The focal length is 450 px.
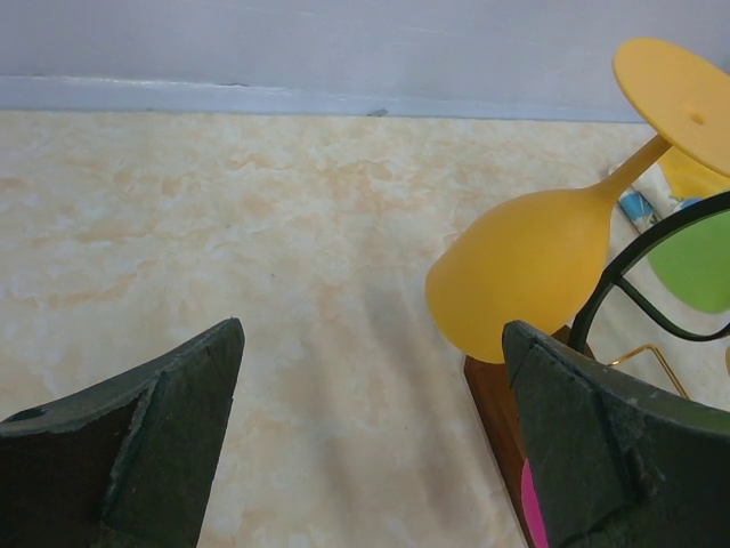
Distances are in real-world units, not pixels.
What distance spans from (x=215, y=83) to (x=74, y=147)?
0.483 ft

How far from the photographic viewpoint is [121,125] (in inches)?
15.43

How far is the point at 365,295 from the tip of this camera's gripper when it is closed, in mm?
233

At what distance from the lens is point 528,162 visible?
1.812 feet

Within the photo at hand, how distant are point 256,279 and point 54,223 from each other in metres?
0.153

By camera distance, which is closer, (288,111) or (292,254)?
(292,254)

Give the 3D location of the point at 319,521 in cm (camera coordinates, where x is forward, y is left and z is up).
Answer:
(28.6, 3.3, -15.9)

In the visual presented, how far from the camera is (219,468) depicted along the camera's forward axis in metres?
0.283

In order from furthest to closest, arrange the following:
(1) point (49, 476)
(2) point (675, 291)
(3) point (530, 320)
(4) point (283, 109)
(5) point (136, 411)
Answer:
(4) point (283, 109) → (2) point (675, 291) → (3) point (530, 320) → (5) point (136, 411) → (1) point (49, 476)

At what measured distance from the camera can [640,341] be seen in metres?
0.456

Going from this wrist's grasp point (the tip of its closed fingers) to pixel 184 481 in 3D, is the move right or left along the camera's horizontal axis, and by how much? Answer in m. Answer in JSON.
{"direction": "left", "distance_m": 0.045}

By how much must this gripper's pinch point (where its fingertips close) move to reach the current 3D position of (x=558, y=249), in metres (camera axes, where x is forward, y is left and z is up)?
(0.070, -0.092, 0.032)

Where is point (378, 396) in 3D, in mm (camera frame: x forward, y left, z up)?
(340, -6, -93)

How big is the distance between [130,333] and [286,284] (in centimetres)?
11.8

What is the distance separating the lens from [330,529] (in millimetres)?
285

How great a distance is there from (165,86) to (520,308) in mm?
390

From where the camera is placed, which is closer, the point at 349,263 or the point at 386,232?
the point at 349,263

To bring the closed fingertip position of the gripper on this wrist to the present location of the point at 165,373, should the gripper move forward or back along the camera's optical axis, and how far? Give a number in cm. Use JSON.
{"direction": "back", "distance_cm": 5.1}

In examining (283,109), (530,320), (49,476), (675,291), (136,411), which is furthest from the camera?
(283,109)

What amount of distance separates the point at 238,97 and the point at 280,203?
13.7 centimetres

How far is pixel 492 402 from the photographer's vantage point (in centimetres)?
35.8

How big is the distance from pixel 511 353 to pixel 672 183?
53.4 centimetres

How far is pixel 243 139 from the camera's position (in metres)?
0.428

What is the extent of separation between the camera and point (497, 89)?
22.73 inches

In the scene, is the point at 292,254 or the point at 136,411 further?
the point at 292,254

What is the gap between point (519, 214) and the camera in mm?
225

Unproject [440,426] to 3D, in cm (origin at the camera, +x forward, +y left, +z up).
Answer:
(34.4, -5.4, -11.7)
